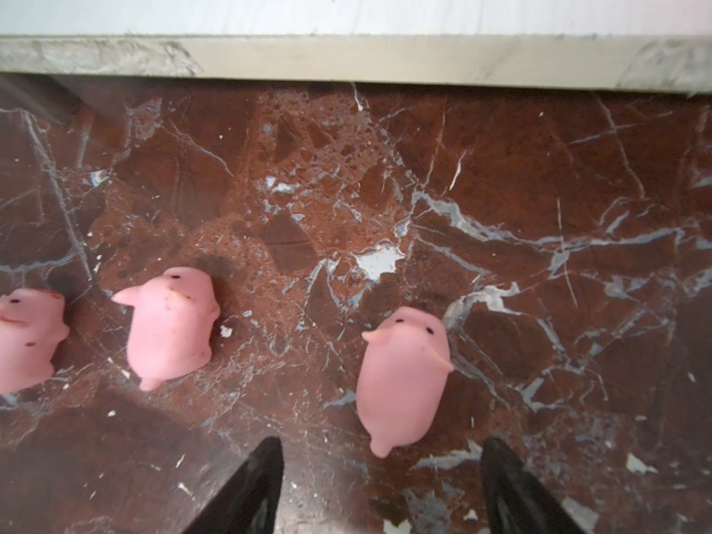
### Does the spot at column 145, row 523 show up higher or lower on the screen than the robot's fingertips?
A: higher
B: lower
B

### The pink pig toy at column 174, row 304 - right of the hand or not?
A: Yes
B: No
B

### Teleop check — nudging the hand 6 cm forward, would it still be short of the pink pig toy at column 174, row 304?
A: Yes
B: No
B

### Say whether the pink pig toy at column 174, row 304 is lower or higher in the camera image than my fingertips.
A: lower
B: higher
B

